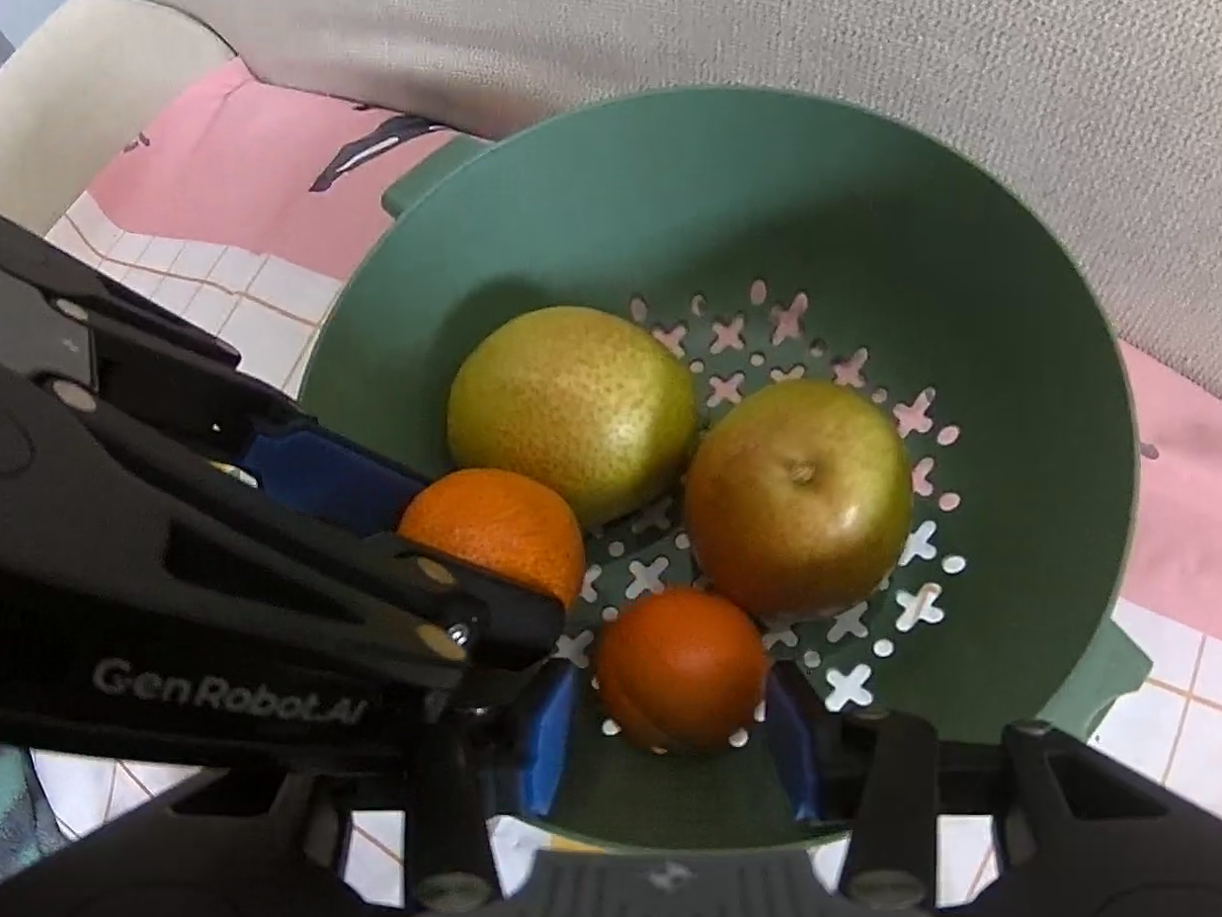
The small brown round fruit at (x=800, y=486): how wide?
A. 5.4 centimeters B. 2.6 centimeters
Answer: A
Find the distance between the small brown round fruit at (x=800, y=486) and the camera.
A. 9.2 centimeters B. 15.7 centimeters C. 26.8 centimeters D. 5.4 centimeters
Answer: B
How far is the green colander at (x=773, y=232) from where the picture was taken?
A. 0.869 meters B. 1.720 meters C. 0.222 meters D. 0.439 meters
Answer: C
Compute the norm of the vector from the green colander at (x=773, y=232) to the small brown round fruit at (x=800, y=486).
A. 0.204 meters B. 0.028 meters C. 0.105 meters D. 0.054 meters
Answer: C
